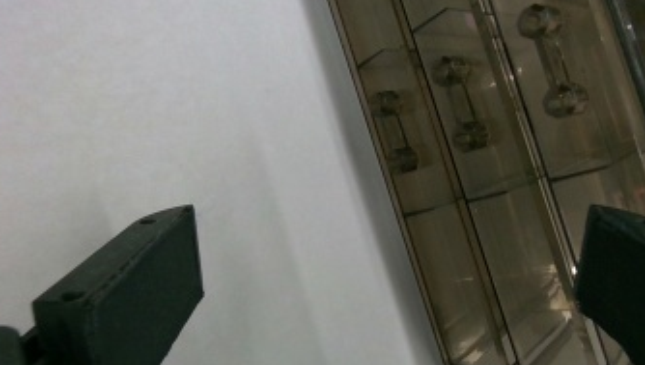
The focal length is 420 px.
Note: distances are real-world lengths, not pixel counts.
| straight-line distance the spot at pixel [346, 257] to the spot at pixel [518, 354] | 0.078 metres |
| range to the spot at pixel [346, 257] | 0.172 metres |
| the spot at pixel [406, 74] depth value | 0.173 metres |
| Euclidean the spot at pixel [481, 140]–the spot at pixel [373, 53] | 0.064 metres |
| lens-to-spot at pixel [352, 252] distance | 0.174 metres |
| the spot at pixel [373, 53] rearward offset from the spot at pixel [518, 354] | 0.027 metres |
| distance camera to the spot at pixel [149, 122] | 0.141 metres |
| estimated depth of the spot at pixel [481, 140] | 0.153 metres |
